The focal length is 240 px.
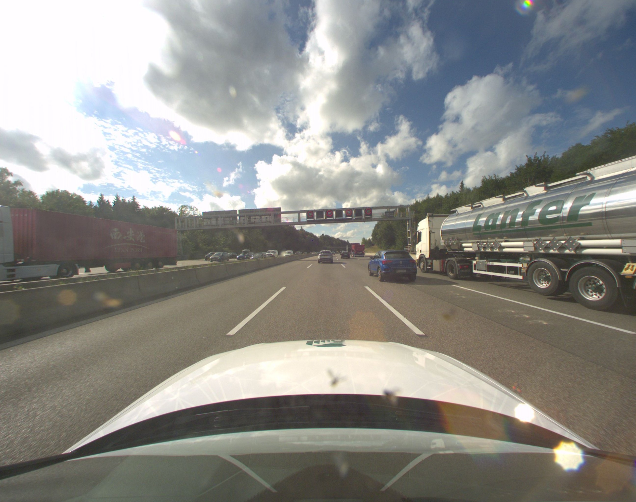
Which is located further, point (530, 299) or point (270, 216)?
point (270, 216)

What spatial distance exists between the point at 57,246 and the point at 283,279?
45.4ft

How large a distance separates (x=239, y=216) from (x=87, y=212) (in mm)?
33384

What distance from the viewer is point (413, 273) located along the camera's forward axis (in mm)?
9985

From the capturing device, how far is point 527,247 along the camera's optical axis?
311 inches

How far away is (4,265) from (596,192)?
24.5 metres

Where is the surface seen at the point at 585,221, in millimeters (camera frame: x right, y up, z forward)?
(6741, 698, 6094)

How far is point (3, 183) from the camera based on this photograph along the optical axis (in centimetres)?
3334

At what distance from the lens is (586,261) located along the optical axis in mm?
6099

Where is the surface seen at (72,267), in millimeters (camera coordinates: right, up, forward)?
(-16019, -1112, 15253)

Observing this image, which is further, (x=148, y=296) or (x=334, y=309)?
(x=148, y=296)

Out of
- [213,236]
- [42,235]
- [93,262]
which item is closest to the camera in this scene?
[42,235]

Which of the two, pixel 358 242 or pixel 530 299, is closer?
pixel 530 299

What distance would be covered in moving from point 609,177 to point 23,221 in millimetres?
23832

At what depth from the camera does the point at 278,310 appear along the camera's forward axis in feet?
20.4

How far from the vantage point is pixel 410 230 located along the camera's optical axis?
153 feet

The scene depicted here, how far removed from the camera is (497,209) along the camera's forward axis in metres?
9.43

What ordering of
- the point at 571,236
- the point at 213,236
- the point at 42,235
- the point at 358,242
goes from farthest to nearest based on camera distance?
1. the point at 213,236
2. the point at 358,242
3. the point at 42,235
4. the point at 571,236

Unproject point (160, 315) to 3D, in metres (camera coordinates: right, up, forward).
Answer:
(-3.98, -1.59, 5.85)

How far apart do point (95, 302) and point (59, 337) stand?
226 cm

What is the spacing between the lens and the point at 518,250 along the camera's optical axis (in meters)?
8.27

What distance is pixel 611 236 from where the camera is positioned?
18.5 ft

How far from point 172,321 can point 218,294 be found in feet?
11.5
